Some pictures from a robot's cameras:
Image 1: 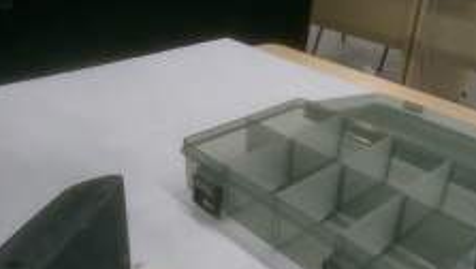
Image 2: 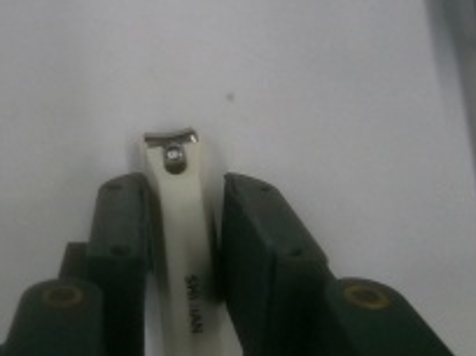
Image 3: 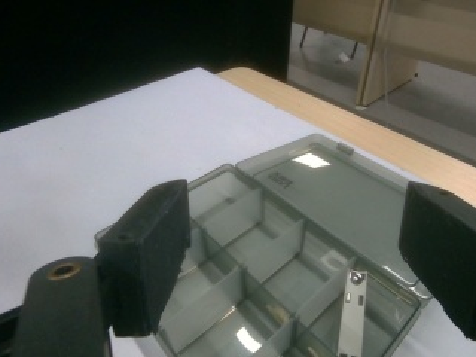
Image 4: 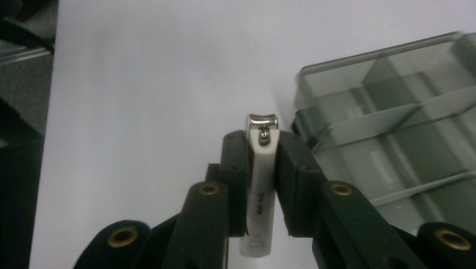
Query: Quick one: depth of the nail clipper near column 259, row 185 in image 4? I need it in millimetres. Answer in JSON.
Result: {"result_mm": 87}
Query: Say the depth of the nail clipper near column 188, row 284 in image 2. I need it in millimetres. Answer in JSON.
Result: {"result_mm": 86}
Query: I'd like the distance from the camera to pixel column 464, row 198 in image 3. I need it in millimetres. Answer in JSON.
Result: {"result_mm": 337}
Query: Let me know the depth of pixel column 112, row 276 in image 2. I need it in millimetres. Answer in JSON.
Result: {"result_mm": 65}
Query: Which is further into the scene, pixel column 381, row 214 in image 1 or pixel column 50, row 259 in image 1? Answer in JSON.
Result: {"result": "pixel column 381, row 214 in image 1"}
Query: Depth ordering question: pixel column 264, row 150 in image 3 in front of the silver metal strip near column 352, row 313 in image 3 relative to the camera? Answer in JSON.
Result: {"result": false}
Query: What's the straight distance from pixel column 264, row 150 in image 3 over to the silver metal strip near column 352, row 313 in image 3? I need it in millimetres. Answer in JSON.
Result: {"result_mm": 225}
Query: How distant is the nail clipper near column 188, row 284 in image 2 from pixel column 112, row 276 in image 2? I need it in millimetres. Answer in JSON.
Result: {"result_mm": 23}
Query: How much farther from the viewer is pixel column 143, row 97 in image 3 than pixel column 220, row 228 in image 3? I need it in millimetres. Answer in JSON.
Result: {"result_mm": 230}
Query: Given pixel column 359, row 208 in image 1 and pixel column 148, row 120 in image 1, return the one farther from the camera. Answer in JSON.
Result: {"result": "pixel column 148, row 120 in image 1"}
